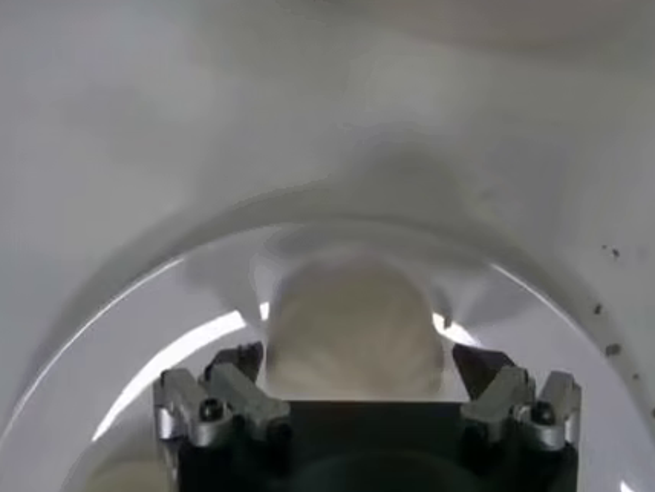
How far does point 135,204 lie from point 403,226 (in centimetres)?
13.2

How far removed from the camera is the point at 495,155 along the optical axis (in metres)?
0.257

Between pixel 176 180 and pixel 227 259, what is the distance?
5.2 cm

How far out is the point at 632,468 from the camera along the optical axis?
24.3 centimetres

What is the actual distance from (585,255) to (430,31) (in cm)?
13.9

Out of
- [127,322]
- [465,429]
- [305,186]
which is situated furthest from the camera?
[305,186]

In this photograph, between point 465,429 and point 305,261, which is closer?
point 465,429

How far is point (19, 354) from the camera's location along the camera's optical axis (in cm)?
24.4

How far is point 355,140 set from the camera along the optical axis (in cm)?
25.5

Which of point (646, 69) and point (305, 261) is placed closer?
point (305, 261)

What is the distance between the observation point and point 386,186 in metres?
0.254

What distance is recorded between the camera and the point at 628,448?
0.797 feet

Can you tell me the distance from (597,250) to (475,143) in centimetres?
8.3

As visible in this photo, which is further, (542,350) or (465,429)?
(542,350)

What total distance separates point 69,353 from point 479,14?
257 mm

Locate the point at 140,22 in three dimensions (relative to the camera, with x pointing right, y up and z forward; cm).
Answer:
(-9.4, 11.2, 25.4)

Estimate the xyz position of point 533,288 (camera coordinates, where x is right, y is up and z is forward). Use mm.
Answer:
(98, -20, 238)

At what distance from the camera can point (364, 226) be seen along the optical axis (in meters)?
0.232

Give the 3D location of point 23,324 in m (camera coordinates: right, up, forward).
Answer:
(-0.146, -0.037, 0.245)

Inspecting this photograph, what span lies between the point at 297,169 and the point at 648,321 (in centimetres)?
19.4

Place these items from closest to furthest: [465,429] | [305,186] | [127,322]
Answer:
[465,429] < [127,322] < [305,186]

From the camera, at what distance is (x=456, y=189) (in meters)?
0.255

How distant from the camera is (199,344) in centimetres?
23.9
